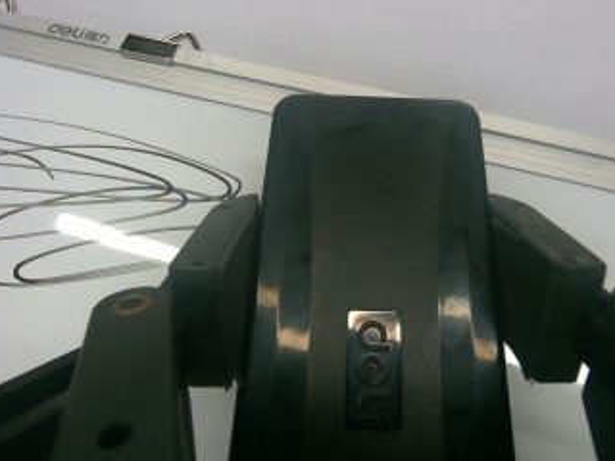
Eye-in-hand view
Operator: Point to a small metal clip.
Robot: (156, 43)
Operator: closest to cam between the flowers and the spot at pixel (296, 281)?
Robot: flowers not found
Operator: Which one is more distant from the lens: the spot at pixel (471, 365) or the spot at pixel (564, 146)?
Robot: spot at pixel (564, 146)
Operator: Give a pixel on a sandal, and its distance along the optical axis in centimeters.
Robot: not in the image
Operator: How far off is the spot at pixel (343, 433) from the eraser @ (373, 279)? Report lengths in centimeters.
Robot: 2.8
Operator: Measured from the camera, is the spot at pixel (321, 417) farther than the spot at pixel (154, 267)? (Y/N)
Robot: N
